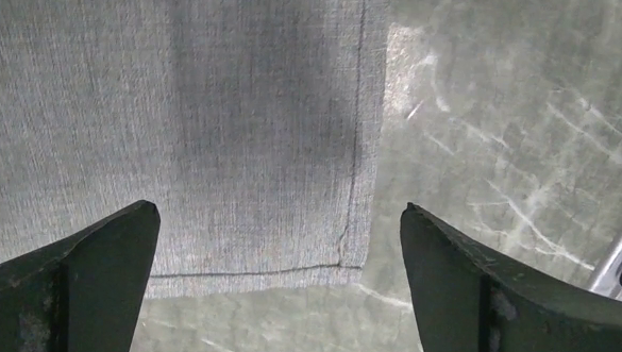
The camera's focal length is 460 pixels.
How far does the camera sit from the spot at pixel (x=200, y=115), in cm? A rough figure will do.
16
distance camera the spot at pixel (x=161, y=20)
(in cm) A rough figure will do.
14
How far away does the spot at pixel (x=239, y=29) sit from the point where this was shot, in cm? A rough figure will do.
14
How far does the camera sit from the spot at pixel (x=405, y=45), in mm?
155
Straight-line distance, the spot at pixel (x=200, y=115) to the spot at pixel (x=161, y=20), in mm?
34
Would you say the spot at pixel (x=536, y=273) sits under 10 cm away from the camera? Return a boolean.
true
